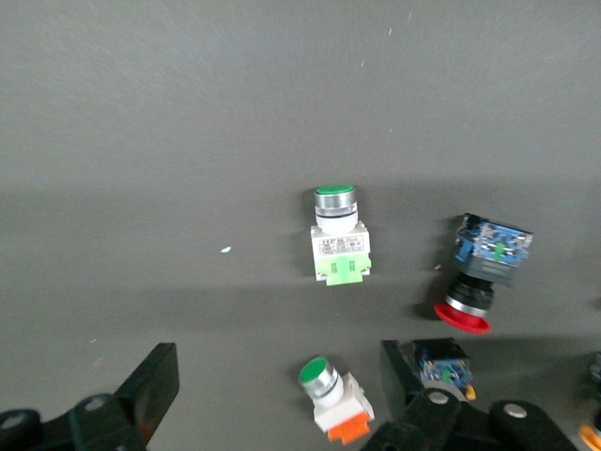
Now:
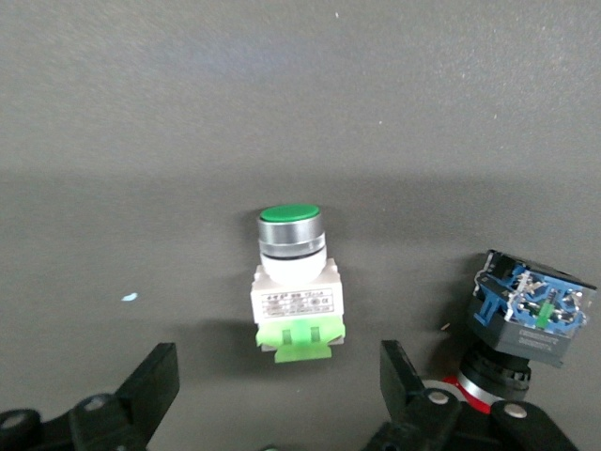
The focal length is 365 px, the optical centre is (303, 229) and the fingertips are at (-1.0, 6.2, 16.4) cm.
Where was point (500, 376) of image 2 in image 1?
[472, 293]
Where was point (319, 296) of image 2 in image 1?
[355, 240]
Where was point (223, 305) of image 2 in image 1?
[288, 253]
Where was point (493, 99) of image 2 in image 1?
[465, 113]
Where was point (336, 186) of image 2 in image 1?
[363, 172]
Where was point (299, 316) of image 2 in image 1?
[342, 254]
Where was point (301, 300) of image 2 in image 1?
[344, 243]
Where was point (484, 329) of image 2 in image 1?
[461, 264]
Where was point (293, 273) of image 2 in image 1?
[337, 227]
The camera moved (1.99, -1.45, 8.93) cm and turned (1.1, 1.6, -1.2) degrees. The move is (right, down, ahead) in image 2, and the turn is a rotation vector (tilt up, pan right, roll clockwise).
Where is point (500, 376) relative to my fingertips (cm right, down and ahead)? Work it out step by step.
In image 1: (472, 293)
Lens distortion: small
With the camera's turn undone = (472, 293) rotated by (-1.1, -1.6, 1.2) degrees = (459, 303)
Disparity in y = 303 - 376 = -73 px
Pixels from centre = 303 - 229 = 74 px
Depth = (focal length * move down - pixels from centre * move ahead) / disparity = (365 * (-1.45) - 74 * 8.93) / (-73) = (-529.25 - 660.82) / (-73) = -1190.07 / (-73) = 16.3 cm
Right of the camera = (x - centre x) * depth / focal length = (500 - 303) * 16.3 / 365 = 8.8 cm
Down from the camera = (y - centre y) * depth / focal length = (376 - 229) * 16.3 / 365 = 6.6 cm
Offset = (right, down, depth) - fingertips = (8.8, 6.6, 16.3) - (-1.0, 6.2, 16.4) = (9.8, 0.4, -0.1) cm
Is that point where the fingertips would close? no
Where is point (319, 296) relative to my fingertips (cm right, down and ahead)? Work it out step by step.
In image 1: (355, 240)
Lens distortion: small
With the camera's turn undone = (355, 240) rotated by (-1.1, -1.6, 1.2) degrees = (344, 248)
Disparity in y = 248 - 296 = -48 px
Pixels from centre = 248 - 229 = 19 px
Depth = (focal length * move down - pixels from centre * move ahead) / disparity = (365 * (-1.45) - 19 * 8.93) / (-48) = (-529.25 - 169.67) / (-48) = -698.92 / (-48) = 14.6 cm
Right of the camera = (x - centre x) * depth / focal length = (319 - 303) * 14.6 / 365 = 0.6 cm
Down from the camera = (y - centre y) * depth / focal length = (296 - 229) * 14.6 / 365 = 2.7 cm
Offset = (right, down, depth) - fingertips = (0.6, 2.7, 14.6) - (-1.0, 6.2, 16.4) = (1.6, -3.5, -1.8) cm
Is that point where the fingertips would close? no
